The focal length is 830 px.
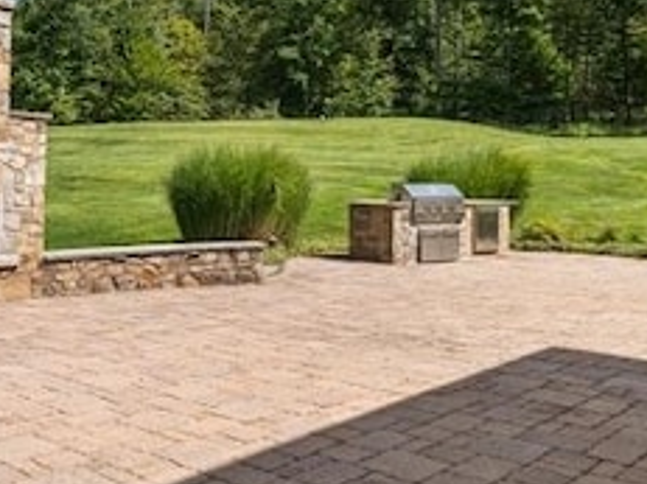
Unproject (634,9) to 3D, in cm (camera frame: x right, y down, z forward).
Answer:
(1428, -1095, 3977)

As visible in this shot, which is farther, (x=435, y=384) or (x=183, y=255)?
(x=183, y=255)

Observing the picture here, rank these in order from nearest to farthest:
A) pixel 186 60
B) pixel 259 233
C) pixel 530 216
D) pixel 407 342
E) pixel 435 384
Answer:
1. pixel 435 384
2. pixel 407 342
3. pixel 259 233
4. pixel 530 216
5. pixel 186 60

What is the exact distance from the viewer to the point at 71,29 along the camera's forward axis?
3349cm

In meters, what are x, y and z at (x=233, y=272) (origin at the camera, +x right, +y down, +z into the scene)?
(-0.95, 0.30, 8.57)

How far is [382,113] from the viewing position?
3600 cm

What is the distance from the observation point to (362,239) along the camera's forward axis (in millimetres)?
10658

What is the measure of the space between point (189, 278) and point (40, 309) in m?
1.81

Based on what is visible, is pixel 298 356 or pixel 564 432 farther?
pixel 298 356

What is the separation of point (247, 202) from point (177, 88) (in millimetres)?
26565

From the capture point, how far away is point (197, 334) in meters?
6.12

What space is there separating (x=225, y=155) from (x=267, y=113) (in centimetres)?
2639

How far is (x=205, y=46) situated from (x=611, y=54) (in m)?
19.3

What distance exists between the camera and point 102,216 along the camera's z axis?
1183 centimetres

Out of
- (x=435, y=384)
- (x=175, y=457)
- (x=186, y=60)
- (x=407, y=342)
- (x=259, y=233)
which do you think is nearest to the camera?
(x=175, y=457)

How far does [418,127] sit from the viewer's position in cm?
2766

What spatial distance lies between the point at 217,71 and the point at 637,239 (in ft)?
99.8

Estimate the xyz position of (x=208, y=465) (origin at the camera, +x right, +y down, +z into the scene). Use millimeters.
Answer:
(-494, 920, 3547)

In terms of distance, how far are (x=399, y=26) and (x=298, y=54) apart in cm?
649

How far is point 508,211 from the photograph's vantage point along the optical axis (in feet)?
39.6

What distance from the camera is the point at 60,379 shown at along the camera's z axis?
478 cm

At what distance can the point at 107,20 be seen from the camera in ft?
114

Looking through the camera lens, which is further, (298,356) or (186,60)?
(186,60)
